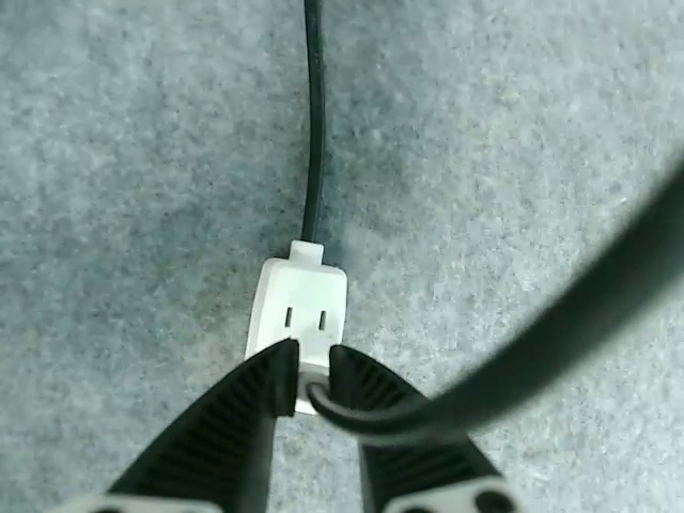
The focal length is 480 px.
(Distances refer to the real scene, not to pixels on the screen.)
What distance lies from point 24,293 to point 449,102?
166 mm

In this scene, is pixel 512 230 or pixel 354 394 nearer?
pixel 354 394

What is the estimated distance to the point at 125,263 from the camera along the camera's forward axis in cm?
15.5

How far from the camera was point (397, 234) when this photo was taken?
19.2cm

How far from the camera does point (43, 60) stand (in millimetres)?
142

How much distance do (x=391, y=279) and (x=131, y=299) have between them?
94 millimetres

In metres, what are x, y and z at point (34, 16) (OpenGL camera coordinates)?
(-0.094, 0.070, -0.140)

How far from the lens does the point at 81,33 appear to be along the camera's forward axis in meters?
0.145

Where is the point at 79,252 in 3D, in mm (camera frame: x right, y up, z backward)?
(-85, 1, -149)

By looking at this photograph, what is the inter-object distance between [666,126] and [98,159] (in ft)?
0.885

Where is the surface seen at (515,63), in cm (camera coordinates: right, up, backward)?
(7.0, 8.5, -21.2)

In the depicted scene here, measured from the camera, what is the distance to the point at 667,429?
27.2 centimetres

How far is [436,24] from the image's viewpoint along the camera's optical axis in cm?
19.4

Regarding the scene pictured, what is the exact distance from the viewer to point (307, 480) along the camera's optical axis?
0.601 ft

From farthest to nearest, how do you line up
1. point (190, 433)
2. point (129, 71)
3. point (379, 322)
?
point (379, 322) > point (129, 71) > point (190, 433)

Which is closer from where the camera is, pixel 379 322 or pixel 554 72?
pixel 379 322

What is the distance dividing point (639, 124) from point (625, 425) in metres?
0.158

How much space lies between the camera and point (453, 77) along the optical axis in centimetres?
19.9

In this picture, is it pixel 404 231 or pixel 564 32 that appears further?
pixel 564 32

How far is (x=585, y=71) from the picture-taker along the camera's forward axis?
0.230 meters

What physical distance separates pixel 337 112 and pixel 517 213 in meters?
0.095

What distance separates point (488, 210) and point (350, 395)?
12.9 centimetres

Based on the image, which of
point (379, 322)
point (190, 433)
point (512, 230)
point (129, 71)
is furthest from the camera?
point (512, 230)
